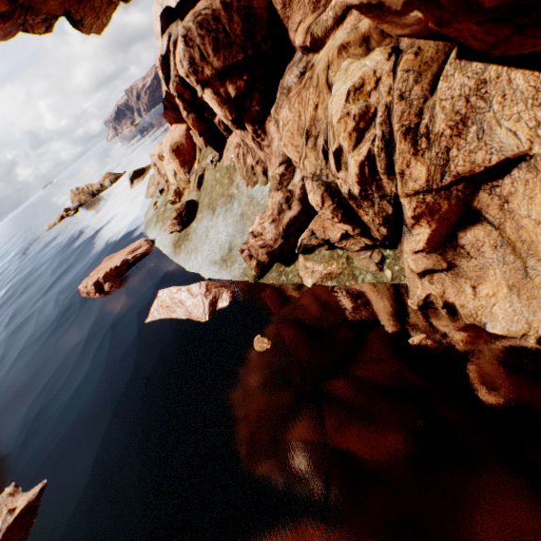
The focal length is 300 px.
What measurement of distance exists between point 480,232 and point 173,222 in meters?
12.1

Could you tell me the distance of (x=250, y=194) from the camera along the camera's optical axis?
10.3m

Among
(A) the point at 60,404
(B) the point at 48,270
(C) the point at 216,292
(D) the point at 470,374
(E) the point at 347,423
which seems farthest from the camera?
(B) the point at 48,270

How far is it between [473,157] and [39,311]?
80.5ft

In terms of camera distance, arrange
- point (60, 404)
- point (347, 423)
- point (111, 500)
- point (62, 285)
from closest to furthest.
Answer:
point (347, 423) → point (111, 500) → point (60, 404) → point (62, 285)

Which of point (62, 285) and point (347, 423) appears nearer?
point (347, 423)

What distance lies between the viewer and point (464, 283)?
5.11m

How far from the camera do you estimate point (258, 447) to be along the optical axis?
5893mm

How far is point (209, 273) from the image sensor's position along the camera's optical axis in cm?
1117

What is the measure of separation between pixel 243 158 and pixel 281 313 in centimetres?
570

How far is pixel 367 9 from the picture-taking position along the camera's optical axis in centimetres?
318

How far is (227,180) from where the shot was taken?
11.9 m

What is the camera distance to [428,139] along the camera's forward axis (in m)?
4.24

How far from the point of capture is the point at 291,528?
4.77 m

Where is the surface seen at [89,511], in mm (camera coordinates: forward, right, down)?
(7096, -4108, 5463)

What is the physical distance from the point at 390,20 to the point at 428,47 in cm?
144

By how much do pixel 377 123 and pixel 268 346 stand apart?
5.23 meters

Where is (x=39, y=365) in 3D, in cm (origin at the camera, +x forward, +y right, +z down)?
(1425, -1068, 438)

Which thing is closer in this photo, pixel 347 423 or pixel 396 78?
pixel 396 78

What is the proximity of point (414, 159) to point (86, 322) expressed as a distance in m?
15.5

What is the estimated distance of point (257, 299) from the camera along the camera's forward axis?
8.83m

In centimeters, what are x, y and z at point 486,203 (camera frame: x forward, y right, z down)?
(443, 317, -98)
